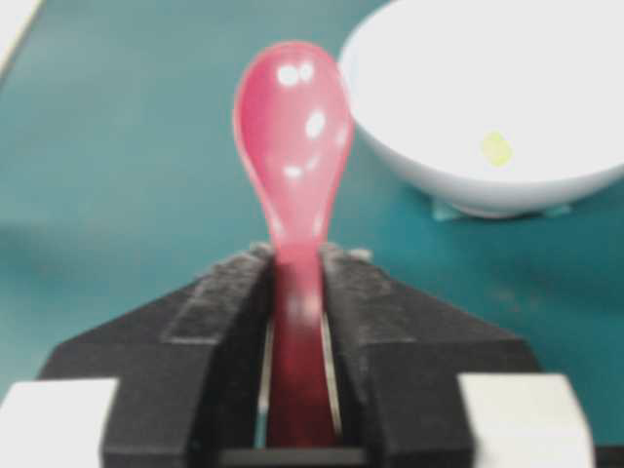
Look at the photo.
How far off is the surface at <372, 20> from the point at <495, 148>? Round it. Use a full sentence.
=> The direct distance between the point at <495, 148> and the surface at <372, 20> works out to 0.09 m.
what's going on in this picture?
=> a dark gripper is holding a pinkish-red spoon over a teal surface, with a white bowl off to the upper right.
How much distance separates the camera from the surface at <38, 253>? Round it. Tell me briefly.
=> The depth of the surface at <38, 253> is 0.34 m.
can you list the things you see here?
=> a pinkish-red spoon, a white bowl, a teal surface and a dark gripper with white parts.
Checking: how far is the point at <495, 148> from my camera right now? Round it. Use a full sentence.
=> The image puts the point at <495, 148> at a depth of 0.33 m.
